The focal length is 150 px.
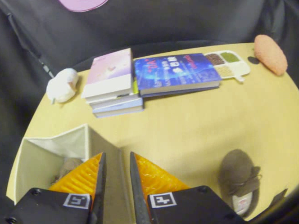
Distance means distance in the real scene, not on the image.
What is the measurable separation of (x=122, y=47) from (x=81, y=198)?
79.4 centimetres

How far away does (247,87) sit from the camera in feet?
1.365

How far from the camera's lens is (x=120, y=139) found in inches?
16.03

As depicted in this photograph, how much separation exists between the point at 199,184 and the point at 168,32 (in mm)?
726

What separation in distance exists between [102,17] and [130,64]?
377mm

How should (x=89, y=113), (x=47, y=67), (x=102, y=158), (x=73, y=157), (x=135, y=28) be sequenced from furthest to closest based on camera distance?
1. (x=47, y=67)
2. (x=135, y=28)
3. (x=89, y=113)
4. (x=73, y=157)
5. (x=102, y=158)

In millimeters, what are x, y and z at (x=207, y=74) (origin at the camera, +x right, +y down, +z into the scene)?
(189, -131, 434)

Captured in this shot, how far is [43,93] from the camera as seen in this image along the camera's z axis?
0.731 metres

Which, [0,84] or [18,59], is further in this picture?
[18,59]

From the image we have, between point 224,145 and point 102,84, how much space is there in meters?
0.398

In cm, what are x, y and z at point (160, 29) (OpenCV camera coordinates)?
(7.7, -45.8, 62.0)

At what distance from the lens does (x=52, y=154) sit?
325mm

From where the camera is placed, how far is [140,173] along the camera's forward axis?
0.355 ft

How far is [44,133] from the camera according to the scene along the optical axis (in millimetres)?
483

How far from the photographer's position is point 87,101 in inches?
16.40

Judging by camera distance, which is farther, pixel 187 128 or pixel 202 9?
pixel 202 9

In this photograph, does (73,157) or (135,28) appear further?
(135,28)

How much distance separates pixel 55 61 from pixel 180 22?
76.4 centimetres

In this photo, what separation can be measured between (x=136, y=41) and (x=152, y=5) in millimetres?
246

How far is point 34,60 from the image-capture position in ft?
2.118

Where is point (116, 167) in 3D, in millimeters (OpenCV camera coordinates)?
(-69, 145, 305)

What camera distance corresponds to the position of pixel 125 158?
371 mm

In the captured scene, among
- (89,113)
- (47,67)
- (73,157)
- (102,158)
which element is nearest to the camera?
(102,158)
